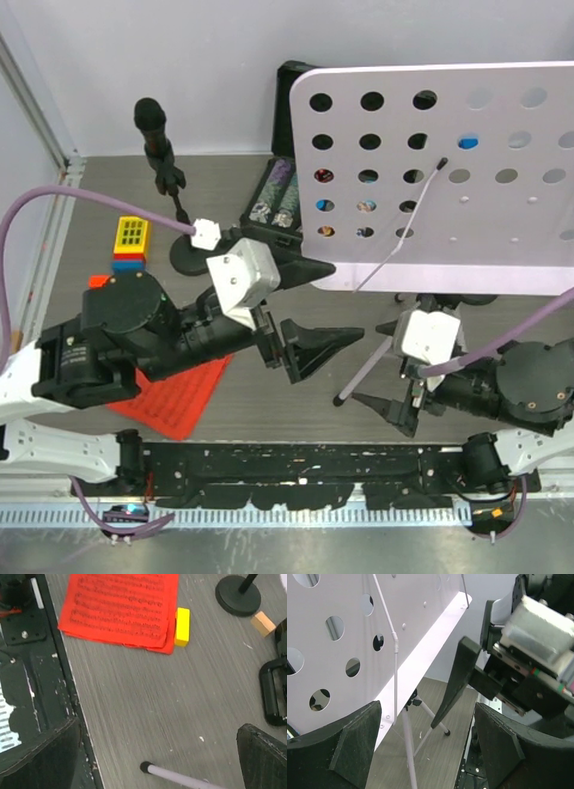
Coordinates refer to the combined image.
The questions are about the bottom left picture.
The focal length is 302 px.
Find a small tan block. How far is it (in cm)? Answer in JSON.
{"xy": [263, 623], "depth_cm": 66.0}
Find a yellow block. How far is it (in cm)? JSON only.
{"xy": [182, 625], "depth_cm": 60.2}
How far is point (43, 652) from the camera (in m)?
0.54
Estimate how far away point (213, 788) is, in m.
0.35
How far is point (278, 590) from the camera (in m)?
0.74
